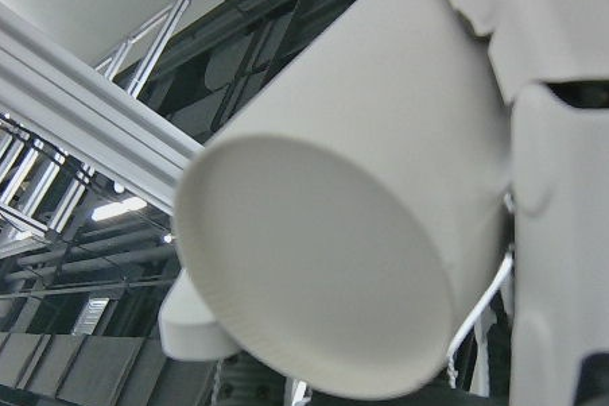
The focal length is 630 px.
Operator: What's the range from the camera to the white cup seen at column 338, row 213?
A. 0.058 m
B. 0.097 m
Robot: B. 0.097 m
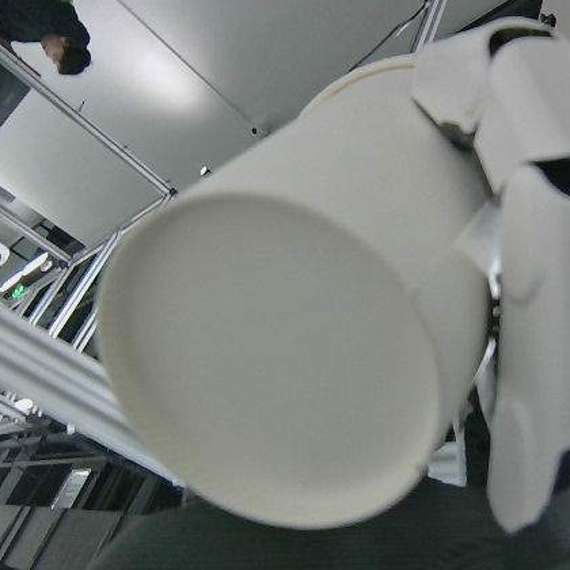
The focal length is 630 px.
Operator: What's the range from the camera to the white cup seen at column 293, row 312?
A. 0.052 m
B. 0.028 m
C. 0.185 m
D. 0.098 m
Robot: D. 0.098 m
